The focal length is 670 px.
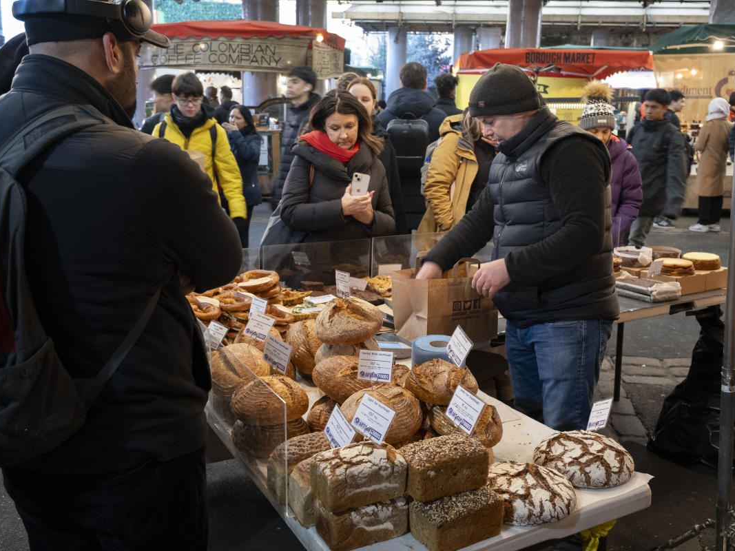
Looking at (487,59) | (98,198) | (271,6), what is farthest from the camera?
(271,6)

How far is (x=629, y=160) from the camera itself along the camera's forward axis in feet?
16.4

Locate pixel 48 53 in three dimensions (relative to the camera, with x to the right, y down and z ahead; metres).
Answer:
(-0.65, -0.45, 1.36)

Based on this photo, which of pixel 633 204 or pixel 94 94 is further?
pixel 633 204

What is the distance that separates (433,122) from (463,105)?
9.53 meters

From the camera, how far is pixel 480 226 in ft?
9.01

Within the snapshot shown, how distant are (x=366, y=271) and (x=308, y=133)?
31.3 inches

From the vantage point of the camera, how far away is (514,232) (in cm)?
241

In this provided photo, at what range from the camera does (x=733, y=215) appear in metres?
1.94

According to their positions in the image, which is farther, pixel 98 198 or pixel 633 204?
pixel 633 204

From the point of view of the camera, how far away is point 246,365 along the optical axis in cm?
197

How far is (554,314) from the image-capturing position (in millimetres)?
2383

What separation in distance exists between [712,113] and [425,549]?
967cm

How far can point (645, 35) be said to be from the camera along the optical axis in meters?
33.6

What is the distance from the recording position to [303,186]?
11.7ft

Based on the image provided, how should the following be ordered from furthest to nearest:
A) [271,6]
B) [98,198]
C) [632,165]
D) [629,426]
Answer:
[271,6] > [632,165] > [629,426] > [98,198]

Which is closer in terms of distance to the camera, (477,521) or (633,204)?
(477,521)

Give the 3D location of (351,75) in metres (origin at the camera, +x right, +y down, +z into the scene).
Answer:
(-0.11, -1.38, 4.66)

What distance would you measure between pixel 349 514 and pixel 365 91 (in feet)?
11.4

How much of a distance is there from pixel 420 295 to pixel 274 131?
382 inches

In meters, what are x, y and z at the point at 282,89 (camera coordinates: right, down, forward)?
(-2.69, -5.88, 21.35)

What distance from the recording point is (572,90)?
1385 centimetres

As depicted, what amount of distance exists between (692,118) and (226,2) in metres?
42.7
